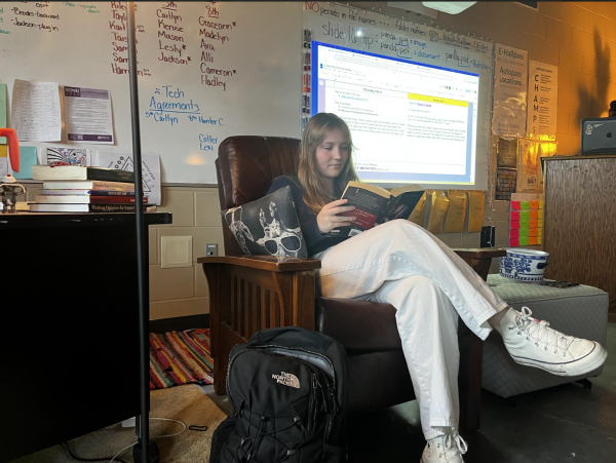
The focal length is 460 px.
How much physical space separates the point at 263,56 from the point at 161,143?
701 mm

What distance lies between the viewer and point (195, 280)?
2291mm

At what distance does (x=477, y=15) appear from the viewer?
320cm

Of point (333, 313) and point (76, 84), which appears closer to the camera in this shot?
point (333, 313)

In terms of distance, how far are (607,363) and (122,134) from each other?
2.32 m

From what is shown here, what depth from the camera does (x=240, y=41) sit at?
7.59 feet

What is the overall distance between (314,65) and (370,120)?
483mm

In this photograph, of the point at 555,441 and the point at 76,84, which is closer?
the point at 555,441

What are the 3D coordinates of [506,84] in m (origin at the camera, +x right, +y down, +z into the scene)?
(1.44, -1.07, 3.37)

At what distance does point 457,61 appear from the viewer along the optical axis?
10.2 feet

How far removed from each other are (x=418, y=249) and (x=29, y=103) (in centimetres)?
164

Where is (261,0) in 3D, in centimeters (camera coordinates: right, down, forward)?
(-2, -12, 23)

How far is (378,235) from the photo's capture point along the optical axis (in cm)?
126

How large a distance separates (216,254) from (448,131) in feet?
5.91

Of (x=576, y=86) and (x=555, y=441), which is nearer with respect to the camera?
(x=555, y=441)

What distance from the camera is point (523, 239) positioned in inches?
142

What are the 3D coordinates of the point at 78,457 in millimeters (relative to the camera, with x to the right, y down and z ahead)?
(-573, 564, 1157)

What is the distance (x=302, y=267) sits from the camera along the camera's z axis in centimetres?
110

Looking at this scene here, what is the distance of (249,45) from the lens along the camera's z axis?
234 cm

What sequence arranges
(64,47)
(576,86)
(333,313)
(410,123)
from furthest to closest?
1. (576,86)
2. (410,123)
3. (64,47)
4. (333,313)

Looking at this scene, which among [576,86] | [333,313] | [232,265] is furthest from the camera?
[576,86]

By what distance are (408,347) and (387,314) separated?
98mm

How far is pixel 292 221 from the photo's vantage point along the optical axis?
1313mm
